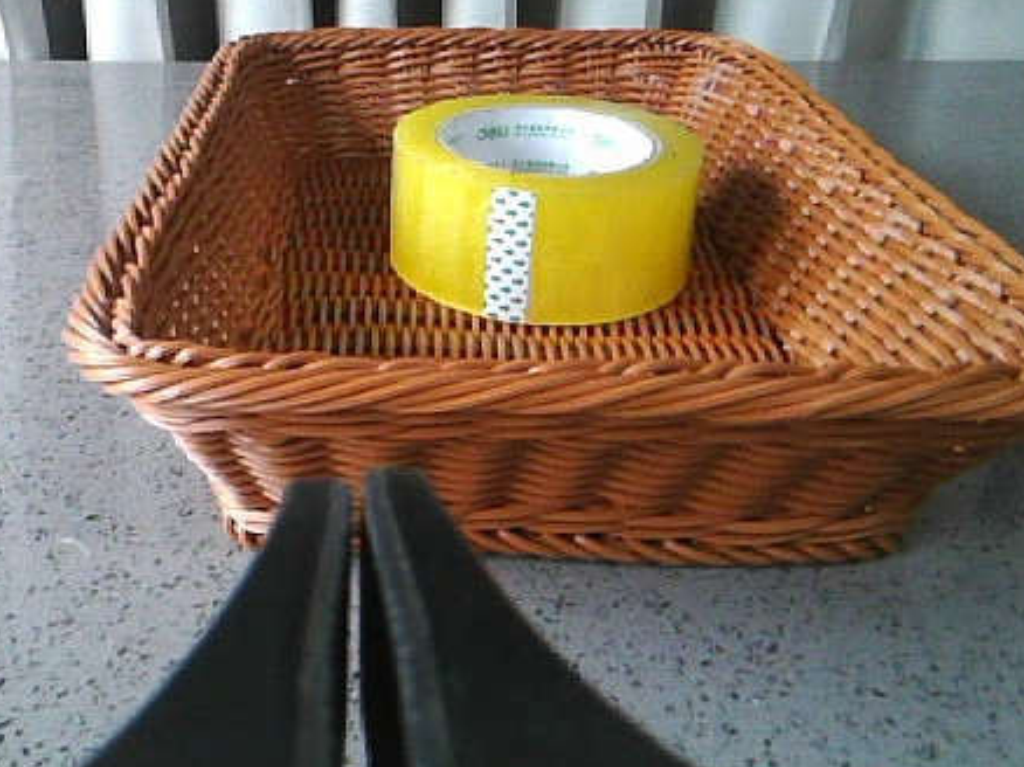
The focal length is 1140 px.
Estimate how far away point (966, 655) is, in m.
0.27
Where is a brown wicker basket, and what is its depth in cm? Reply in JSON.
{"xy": [854, 344], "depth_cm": 34.8}
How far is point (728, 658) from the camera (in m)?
0.27
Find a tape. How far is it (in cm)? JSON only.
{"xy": [543, 209], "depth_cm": 37.2}
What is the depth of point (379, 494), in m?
0.10
